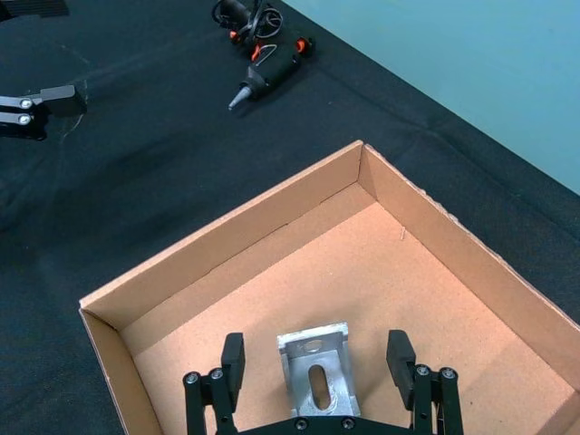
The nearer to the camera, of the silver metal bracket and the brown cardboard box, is the silver metal bracket.
